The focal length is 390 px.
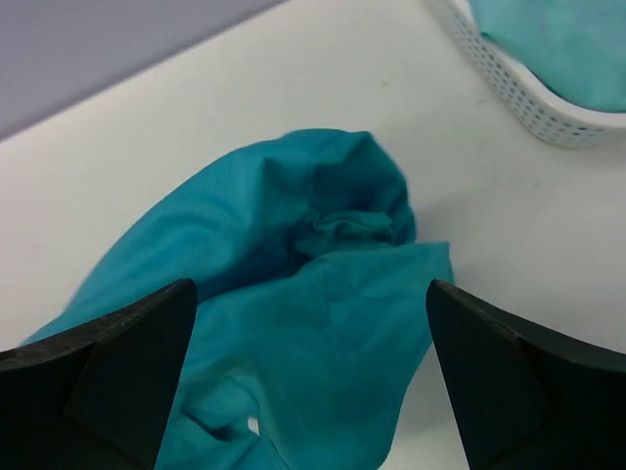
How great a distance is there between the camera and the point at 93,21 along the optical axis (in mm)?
426

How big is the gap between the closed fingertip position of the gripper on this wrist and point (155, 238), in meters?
0.105

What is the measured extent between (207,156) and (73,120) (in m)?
0.214

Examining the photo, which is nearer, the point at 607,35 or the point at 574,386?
the point at 574,386

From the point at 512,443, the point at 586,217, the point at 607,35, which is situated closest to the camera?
the point at 512,443

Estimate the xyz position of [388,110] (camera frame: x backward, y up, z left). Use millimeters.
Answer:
(-415, 133, -84)

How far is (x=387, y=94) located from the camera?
421mm

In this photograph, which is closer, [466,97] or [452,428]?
[452,428]

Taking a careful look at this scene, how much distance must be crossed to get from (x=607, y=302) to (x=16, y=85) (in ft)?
2.196

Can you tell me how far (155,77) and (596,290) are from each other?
54.3cm

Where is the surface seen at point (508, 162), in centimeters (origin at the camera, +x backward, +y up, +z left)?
(-37.3, 7.0, -19.2)

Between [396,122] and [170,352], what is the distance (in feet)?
1.157

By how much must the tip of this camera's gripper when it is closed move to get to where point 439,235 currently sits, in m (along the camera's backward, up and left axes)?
(-0.218, 0.017, -0.126)

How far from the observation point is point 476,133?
0.387 meters

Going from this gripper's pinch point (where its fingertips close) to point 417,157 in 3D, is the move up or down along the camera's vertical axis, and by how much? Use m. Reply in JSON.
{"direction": "up", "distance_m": 0.097}

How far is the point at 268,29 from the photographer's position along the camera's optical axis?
0.480 meters

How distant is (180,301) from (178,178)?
0.346 m

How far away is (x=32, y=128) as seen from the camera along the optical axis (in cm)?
52.1

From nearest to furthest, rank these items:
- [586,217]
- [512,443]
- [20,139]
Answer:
[512,443] < [586,217] < [20,139]

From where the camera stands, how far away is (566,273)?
33.6 centimetres

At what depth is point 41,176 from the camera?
1.625ft

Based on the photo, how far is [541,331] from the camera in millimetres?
90

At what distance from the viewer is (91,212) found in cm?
46.3

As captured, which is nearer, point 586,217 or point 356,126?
point 586,217

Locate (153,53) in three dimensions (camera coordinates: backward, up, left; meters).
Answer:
(-0.488, 0.230, 0.202)

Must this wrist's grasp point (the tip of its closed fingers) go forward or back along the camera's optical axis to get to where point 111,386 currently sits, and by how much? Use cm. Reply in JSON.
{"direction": "back", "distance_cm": 6.0}

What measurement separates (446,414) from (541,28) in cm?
32.5
